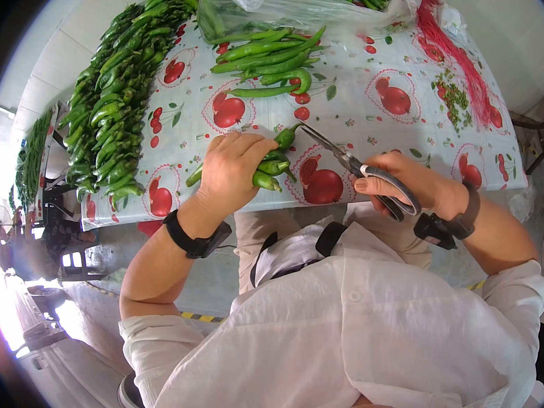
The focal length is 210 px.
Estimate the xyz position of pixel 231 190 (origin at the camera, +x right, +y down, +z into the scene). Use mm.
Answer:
(-50, -17, 254)

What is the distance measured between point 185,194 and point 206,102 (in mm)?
177

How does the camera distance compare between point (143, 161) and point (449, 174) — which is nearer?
point (449, 174)

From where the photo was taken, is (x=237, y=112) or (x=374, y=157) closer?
(x=374, y=157)

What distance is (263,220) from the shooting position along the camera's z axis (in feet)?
1.743

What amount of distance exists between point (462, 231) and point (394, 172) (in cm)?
11.9

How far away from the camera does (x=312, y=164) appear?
0.311 m

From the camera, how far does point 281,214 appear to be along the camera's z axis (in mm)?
612

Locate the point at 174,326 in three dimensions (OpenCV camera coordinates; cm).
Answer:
(-13.3, 16.0, 21.8)

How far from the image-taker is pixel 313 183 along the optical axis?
310 millimetres

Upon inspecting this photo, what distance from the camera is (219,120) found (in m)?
0.344

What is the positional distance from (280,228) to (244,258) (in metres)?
0.120

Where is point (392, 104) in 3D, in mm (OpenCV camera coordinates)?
(205, -176, 287)

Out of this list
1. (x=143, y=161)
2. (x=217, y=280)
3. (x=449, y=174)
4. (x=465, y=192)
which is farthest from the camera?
(x=217, y=280)

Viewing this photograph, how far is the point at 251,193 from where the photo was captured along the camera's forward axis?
275 mm

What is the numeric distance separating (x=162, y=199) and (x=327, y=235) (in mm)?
309

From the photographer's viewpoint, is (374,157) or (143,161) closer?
(374,157)

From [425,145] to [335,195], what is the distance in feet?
0.621

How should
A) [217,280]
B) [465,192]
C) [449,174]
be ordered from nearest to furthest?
[465,192] → [449,174] → [217,280]

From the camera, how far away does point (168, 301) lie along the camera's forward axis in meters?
0.259

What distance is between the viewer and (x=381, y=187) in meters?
0.203

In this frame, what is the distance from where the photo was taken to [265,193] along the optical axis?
322mm

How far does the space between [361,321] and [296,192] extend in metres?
0.207
